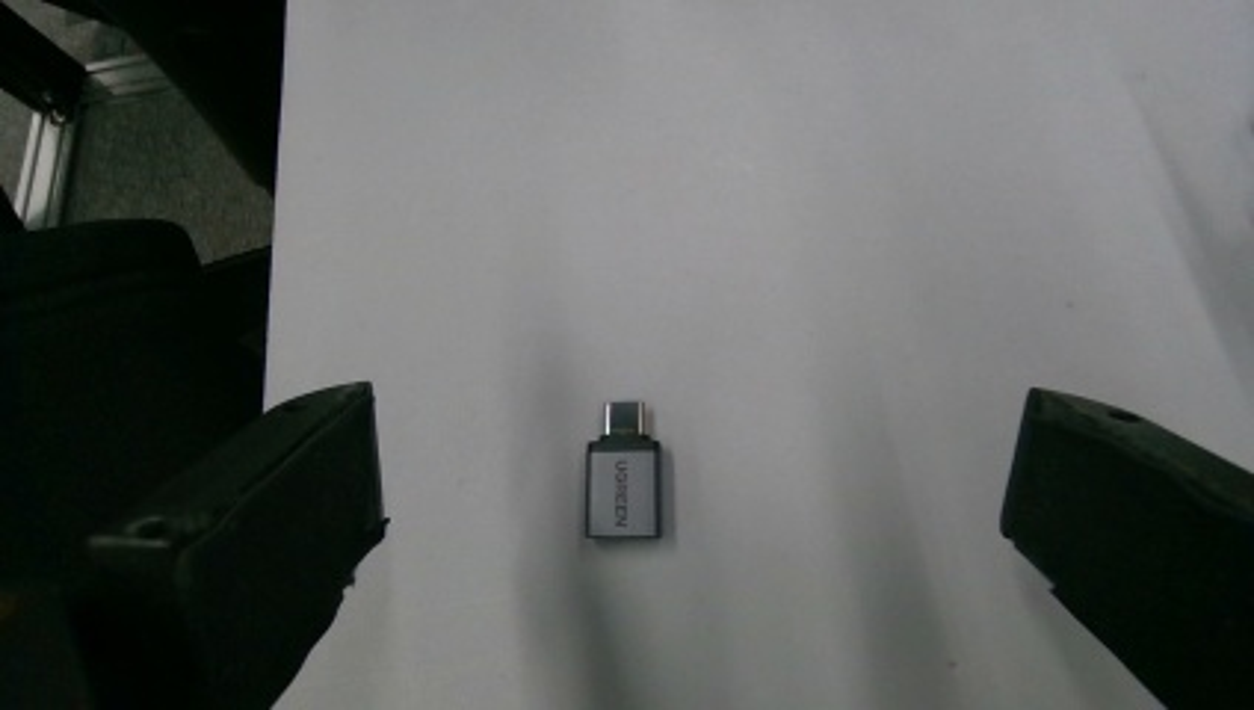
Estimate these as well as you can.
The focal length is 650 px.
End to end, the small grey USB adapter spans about 2.6 cm.
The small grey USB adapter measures 1.4 cm across.
